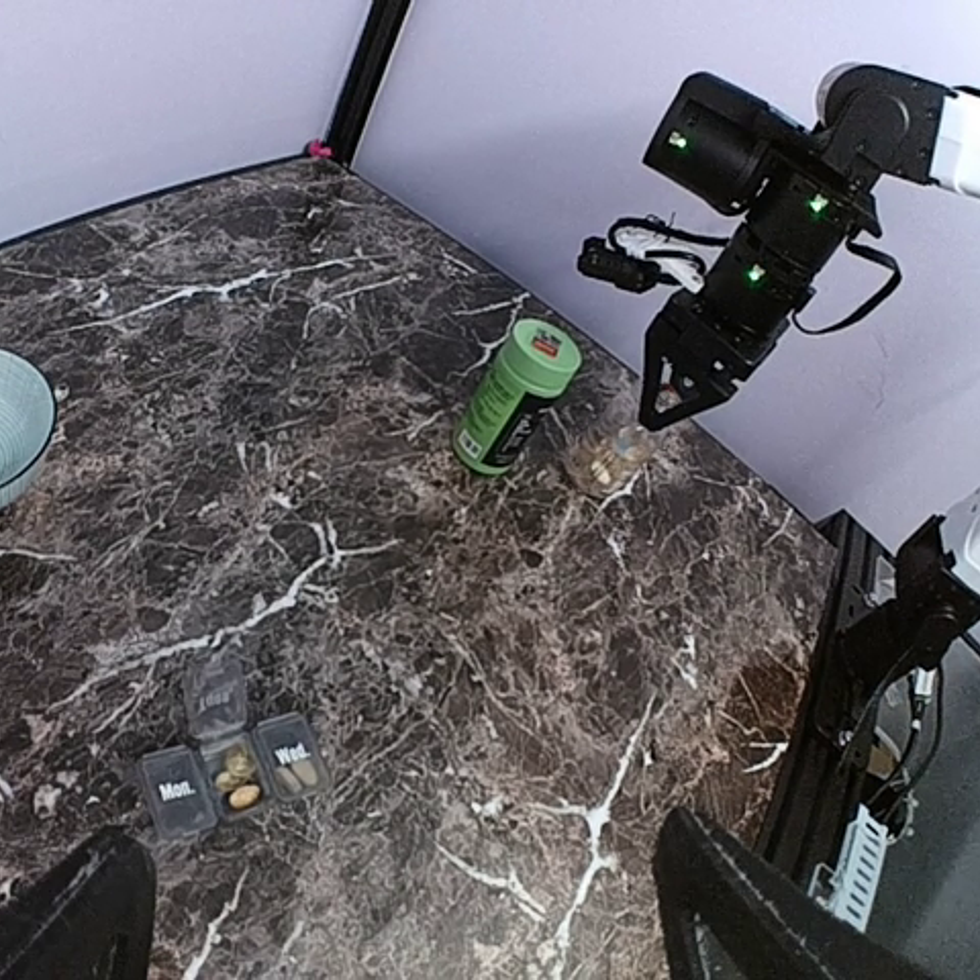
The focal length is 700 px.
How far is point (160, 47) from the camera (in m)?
0.500
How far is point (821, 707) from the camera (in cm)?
45.3
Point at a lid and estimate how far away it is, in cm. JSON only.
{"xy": [178, 801], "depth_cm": 27.8}
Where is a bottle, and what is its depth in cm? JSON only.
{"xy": [537, 362], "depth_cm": 42.0}
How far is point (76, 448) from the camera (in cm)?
39.9
